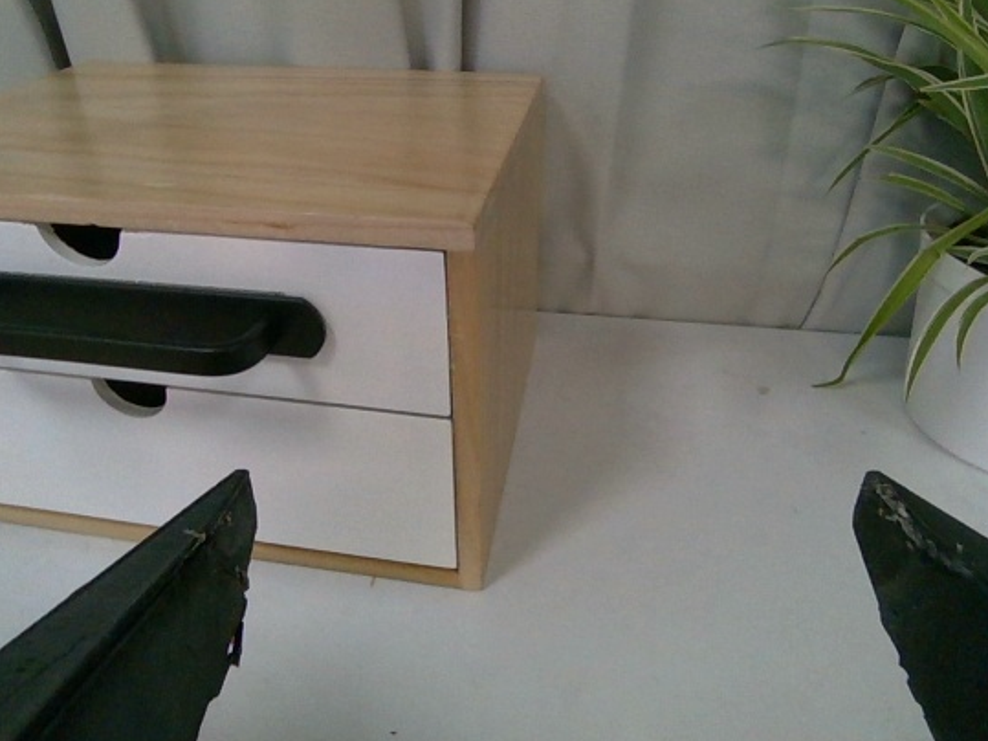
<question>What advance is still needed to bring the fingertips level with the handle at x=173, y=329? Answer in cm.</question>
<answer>18.2</answer>
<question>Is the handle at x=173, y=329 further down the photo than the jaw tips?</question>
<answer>no</answer>
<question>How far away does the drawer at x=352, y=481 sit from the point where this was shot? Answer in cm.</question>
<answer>35.4</answer>
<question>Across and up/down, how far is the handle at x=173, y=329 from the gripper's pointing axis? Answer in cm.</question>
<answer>left by 13.5, then down by 8.2</answer>
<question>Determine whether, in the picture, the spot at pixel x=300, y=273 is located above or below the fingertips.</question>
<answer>above</answer>
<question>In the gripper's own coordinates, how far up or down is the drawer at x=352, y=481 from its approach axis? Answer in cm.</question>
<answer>down by 17.4</answer>
